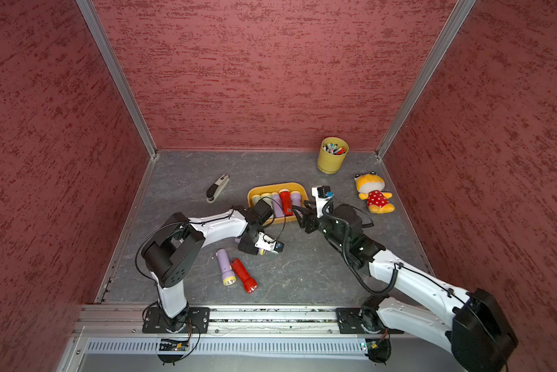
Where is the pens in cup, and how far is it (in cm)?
(333, 149), 110.2 cm
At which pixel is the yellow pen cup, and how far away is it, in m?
(332, 155), 1.032 m
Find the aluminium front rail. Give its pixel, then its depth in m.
(93, 320), 0.766 m
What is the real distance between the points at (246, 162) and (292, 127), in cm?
27.9
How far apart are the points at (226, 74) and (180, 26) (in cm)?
21.8
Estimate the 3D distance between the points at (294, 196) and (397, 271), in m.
0.538
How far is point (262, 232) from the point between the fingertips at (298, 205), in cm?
15.8
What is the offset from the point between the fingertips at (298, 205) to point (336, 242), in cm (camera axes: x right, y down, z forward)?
8.1, 8.4, -14.9
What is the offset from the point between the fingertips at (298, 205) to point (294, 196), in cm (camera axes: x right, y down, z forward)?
2.1, -1.2, 20.9
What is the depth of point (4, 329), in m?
0.534
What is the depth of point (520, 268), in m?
0.611
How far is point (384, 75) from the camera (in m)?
0.952
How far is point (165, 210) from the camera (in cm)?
100.8
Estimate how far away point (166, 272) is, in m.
0.468
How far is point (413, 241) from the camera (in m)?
0.974
